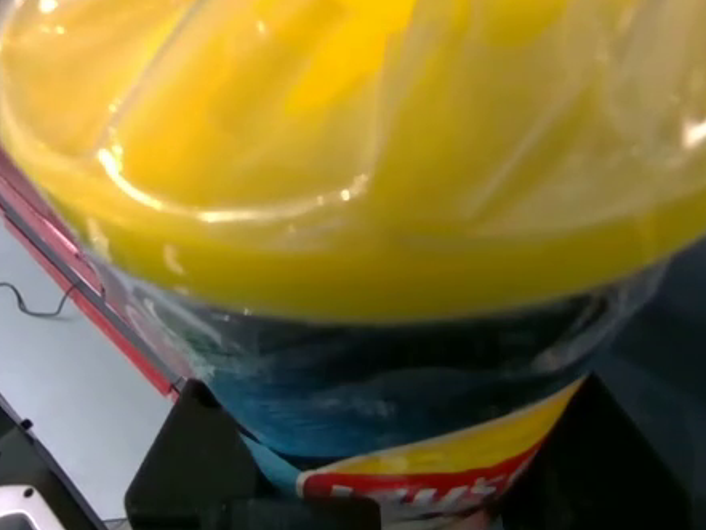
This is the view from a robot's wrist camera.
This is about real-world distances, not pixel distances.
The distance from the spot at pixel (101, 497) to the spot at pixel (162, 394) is 9.6 in.
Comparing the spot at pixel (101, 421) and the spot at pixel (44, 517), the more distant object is the spot at pixel (101, 421).
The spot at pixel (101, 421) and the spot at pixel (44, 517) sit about 34.7 in from each other.
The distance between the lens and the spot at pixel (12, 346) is 51.6 in.
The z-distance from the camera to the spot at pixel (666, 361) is 11.6 in.
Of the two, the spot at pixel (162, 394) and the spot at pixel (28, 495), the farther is the spot at pixel (162, 394).
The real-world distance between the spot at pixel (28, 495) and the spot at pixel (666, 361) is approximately 18.4 in.
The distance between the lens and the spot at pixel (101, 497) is 43.8 in.
